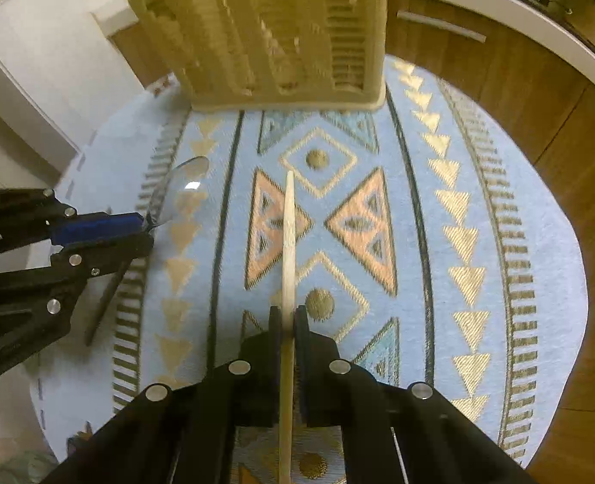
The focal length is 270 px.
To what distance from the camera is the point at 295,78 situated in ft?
0.596

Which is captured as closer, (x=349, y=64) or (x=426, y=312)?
(x=426, y=312)

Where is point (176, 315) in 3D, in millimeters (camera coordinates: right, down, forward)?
(-83, 50, 163)

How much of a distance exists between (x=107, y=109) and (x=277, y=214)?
62.4cm

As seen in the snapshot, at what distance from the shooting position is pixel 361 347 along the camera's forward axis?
5.53 inches

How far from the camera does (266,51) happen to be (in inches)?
6.20

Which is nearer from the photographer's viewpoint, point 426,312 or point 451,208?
point 426,312

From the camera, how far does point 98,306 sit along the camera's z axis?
0.571ft

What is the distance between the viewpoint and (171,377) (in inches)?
5.81

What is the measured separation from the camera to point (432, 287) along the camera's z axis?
14.6 centimetres

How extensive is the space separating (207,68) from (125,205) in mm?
142

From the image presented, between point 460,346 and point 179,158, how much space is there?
0.853ft

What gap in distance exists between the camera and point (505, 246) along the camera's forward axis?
146 millimetres

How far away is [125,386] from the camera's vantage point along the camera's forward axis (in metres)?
0.148

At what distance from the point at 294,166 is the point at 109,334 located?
19.8 centimetres

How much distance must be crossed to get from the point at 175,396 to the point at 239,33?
0.210 meters

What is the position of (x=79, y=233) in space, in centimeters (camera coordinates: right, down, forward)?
(-11.9, -0.6, 10.9)

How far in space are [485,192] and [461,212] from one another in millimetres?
32

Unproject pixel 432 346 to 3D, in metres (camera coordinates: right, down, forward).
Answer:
(0.080, 0.060, 0.133)

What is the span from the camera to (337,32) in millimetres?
135

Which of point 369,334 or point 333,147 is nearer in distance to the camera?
point 369,334
